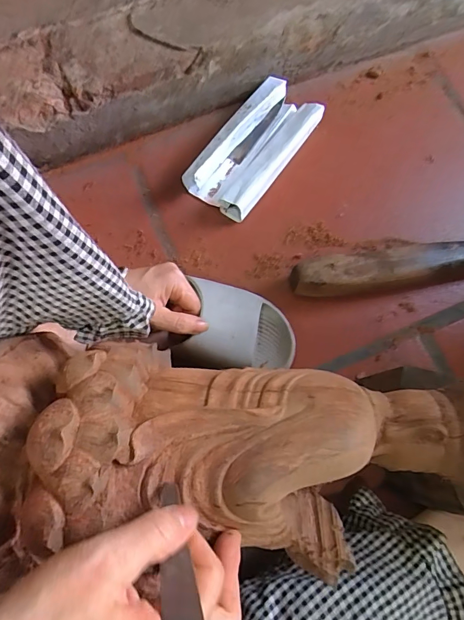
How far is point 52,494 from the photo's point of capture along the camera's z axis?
0.226 metres

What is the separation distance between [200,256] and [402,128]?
0.407m

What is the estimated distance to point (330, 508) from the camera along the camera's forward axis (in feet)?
0.926

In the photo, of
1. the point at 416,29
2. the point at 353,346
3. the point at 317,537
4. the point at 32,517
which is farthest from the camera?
the point at 416,29

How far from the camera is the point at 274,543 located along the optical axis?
0.859 ft

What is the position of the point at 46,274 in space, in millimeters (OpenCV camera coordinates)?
(-106, -20, 227)

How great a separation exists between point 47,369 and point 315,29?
593 mm

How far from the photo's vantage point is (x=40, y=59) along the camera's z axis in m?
0.484

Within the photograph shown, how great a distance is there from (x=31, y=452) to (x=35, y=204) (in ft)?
0.478

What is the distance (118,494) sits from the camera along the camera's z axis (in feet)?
0.779

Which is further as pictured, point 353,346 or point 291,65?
point 291,65

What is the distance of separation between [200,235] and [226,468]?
1.158ft

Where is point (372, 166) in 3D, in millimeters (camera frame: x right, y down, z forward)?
(214, -219, 612)

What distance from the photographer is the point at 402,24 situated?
67.4cm

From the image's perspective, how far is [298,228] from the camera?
55.9 centimetres

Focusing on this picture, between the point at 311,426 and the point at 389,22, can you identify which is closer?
the point at 311,426

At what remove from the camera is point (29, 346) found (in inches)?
12.18

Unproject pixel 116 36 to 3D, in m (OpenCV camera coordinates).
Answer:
(-0.145, -0.341, 0.501)

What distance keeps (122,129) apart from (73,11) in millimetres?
161

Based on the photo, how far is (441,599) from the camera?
354mm

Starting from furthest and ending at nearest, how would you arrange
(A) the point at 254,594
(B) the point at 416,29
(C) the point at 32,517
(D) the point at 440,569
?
(B) the point at 416,29, (D) the point at 440,569, (A) the point at 254,594, (C) the point at 32,517

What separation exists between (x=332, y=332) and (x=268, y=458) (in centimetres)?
30.1

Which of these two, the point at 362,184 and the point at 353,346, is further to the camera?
the point at 362,184
